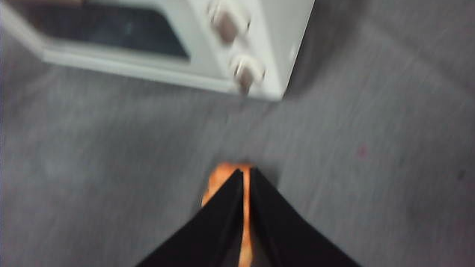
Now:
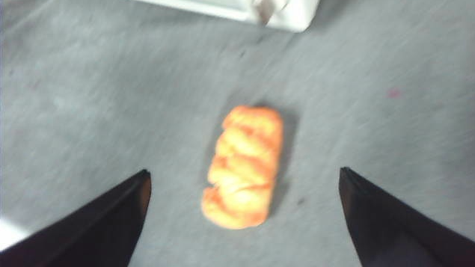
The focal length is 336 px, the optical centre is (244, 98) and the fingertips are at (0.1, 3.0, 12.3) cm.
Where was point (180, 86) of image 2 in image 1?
[168, 150]
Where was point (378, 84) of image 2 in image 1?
[348, 144]
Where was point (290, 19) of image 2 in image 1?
[267, 88]
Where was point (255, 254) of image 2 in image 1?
out of view
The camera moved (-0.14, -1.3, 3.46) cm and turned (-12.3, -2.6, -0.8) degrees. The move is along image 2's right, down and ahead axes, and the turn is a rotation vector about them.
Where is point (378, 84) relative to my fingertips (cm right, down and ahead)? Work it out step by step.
Same point in image 1: (348, 144)
Lens distortion: small
Without the rotation = (348, 144) rotated by (12.3, 2.6, 0.8) degrees = (364, 73)
Disparity in x = 364 - 378 = -14 px
Pixels from centre = 364 - 244 = 120 px
Depth = (focal length * move right - pixels from centre * move ahead) / disparity = (336 * (-0.14) - 120 * 3.46) / (-14) = (-47.04 - 415.2) / (-14) = -462.24 / (-14) = 33.0 cm
Right of the camera = (x - centre x) * depth / focal length = (378 - 244) * 33.0 / 336 = 13.2 cm
Down from the camera = (y - centre y) * depth / focal length = (84 - 98) * 33.0 / 336 = -1.4 cm
Offset = (right, down, depth) - fingertips = (13.2, -1.4, 33.0) - (0.1, 3.0, 12.3) = (13.1, -4.4, 20.7) cm
Between the fingers? no
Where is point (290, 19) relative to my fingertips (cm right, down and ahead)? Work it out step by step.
Same point in image 1: (267, 88)
Lens distortion: small
Without the rotation = (267, 88) rotated by (12.3, 2.6, 0.8) degrees = (284, 14)
Disparity in x = 284 - 290 = -6 px, too small to triangulate
Depth ~ 31.2 cm
Right of the camera = (x - centre x) * depth / focal length = (290 - 244) * 31.2 / 336 = 4.3 cm
Down from the camera = (y - centre y) * depth / focal length = (19 - 98) * 31.2 / 336 = -7.3 cm
Offset = (right, down, depth) - fingertips = (4.3, -7.3, 31.2) - (0.1, 3.0, 12.3) = (4.2, -10.3, 18.9) cm
Between the fingers? no
